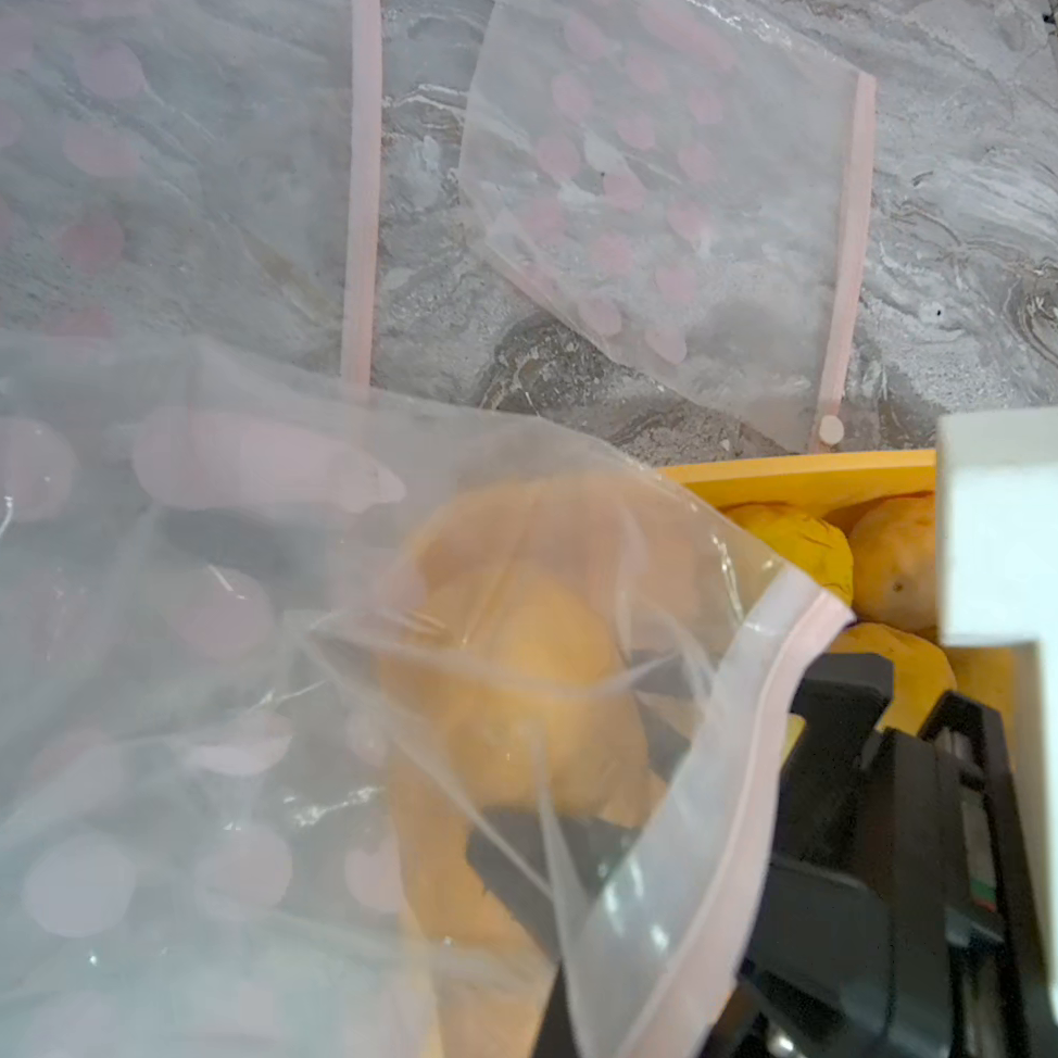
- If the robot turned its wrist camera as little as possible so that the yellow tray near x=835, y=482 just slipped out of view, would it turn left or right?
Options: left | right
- left
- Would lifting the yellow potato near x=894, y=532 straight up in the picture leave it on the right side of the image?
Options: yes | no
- yes
